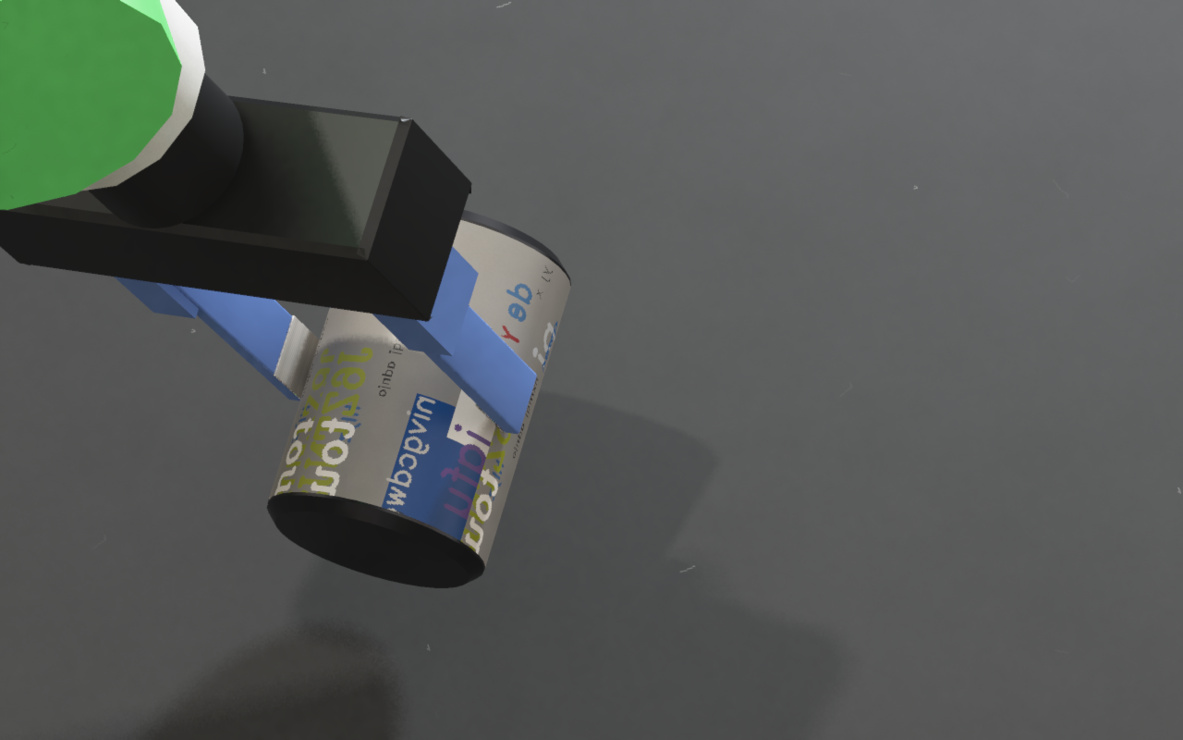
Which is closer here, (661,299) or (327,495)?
(327,495)

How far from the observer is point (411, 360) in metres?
1.676

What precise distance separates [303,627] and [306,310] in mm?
137

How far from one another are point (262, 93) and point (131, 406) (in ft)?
0.489

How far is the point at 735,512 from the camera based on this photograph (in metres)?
1.786

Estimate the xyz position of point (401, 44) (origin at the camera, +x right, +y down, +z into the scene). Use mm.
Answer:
(-70, -120, 1917)

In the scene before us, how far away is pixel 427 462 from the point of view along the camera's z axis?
5.473 ft

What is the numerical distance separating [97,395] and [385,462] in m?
0.187

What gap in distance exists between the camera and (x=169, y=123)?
1.488 metres

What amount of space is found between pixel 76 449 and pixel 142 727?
12.0cm

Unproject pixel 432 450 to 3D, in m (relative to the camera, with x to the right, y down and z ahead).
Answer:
(-0.051, 0.026, 1.670)

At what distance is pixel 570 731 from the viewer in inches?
68.14

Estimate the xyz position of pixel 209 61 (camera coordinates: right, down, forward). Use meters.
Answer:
(-0.140, -0.113, 1.912)

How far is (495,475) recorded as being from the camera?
5.533ft

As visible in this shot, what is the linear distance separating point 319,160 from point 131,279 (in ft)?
0.404

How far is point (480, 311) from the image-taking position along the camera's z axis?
1.684m

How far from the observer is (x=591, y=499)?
1.789 metres

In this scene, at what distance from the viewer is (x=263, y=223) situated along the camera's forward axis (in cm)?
153.1

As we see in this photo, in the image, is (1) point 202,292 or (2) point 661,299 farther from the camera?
(2) point 661,299

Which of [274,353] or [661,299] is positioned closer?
[274,353]

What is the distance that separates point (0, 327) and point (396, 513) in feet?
0.773
